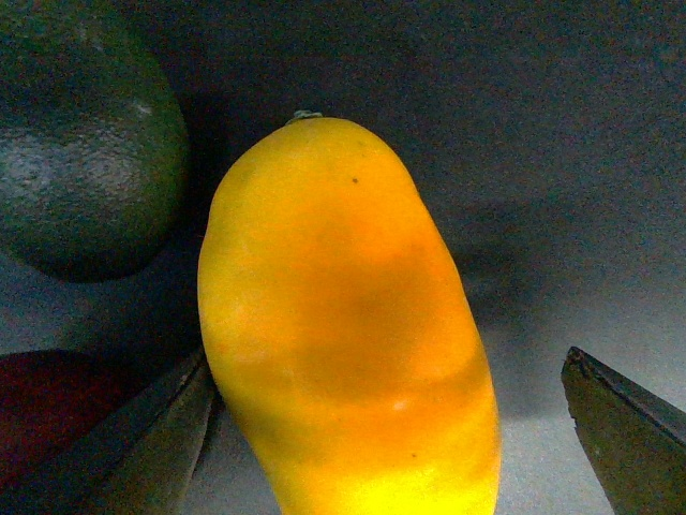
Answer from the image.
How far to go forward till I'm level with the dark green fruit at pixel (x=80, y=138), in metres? Around 0.013 meters
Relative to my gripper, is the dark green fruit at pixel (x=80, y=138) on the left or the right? Left
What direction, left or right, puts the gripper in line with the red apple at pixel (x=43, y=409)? Left
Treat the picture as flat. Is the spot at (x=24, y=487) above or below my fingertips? Below
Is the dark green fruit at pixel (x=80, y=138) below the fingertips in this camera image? No
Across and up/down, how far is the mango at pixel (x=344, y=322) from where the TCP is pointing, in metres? 0.008 meters to the left, 0.022 meters up
